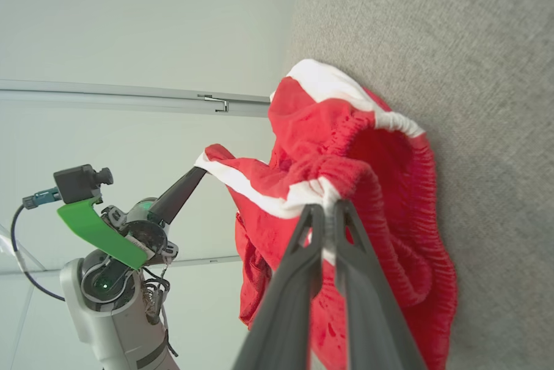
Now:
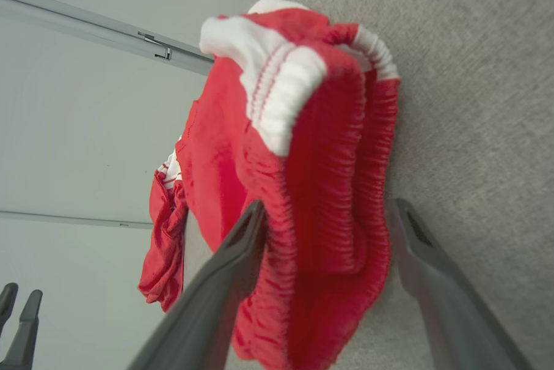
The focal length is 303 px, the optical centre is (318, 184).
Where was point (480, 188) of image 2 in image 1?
[521, 211]
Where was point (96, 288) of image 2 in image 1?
[199, 322]
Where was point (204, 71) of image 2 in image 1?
[258, 113]
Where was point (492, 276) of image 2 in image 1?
[547, 284]
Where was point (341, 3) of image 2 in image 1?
[371, 61]
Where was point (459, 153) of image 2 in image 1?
[497, 182]
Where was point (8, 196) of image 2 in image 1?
hidden
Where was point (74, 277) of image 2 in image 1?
[180, 314]
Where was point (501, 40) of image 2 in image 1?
[511, 87]
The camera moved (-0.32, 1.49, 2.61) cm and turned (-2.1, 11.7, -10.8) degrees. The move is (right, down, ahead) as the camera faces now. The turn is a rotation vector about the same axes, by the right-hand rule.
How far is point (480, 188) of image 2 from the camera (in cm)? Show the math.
Same point in image 1: (521, 211)
Lens distortion: small
Corrected for the turn = (521, 211) rotated by (2.1, -11.7, 10.8) degrees = (434, 226)
Disparity in x = 434 - 480 = -46 px
Pixels from centre = 434 - 318 = 116 px
Depth = (focal length * move right - pixels from centre * move ahead) / disparity = (303 * (-0.32) - 116 * 2.61) / (-46) = (-96.96 - 302.76) / (-46) = -399.72 / (-46) = 8.7 cm
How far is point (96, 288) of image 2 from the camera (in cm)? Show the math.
Same point in image 1: (199, 322)
Lens distortion: small
Corrected for the turn = (199, 322) rotated by (2.1, -11.7, 10.8) degrees = (97, 291)
Disparity in y = 291 - 288 = 3 px, too small to triangulate
Estimated depth: about 115.2 cm
